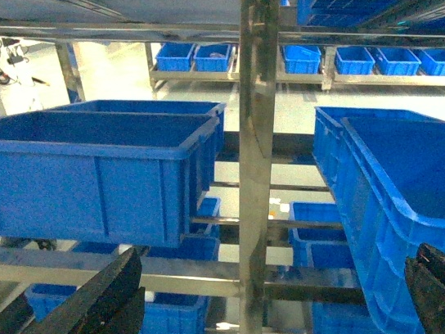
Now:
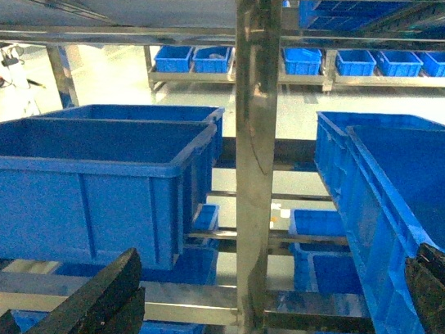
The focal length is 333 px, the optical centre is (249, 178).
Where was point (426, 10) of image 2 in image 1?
[411, 7]
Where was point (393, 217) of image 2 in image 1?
[380, 194]
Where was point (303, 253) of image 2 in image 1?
[301, 242]
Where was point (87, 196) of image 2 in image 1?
[101, 178]
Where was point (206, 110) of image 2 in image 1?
[208, 105]
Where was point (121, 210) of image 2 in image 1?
[133, 191]
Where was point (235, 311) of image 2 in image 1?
[237, 283]
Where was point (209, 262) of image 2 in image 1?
[211, 251]
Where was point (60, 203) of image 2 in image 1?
[77, 185]
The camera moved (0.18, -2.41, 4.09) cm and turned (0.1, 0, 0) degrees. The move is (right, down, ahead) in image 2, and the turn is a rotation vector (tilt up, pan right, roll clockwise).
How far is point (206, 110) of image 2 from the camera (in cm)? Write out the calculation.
Same point in image 1: (208, 105)
Lens distortion: small
Corrected for the turn = (208, 105) rotated by (-0.1, 0, 0) degrees = (208, 106)
Disparity in y = 106 − 110 = -4 px, too small to triangulate
Estimated depth ≈ 104.5 cm
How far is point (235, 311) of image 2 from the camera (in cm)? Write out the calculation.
Same point in image 1: (237, 283)
Lens distortion: small
Corrected for the turn = (237, 283) rotated by (-0.1, 0, 0) degrees = (237, 284)
Disparity in y = 284 − 311 = -27 px
Pixels from centre = 284 − 178 = 106 px
Depth = (focal length × move down − pixels from centre × move ahead) ÷ disparity = (333 × (-2.41) − 106 × 4.09) ÷ (-27) = (-802.53 − 433.54) ÷ (-27) = -1236.07 ÷ (-27) = 45.8 cm
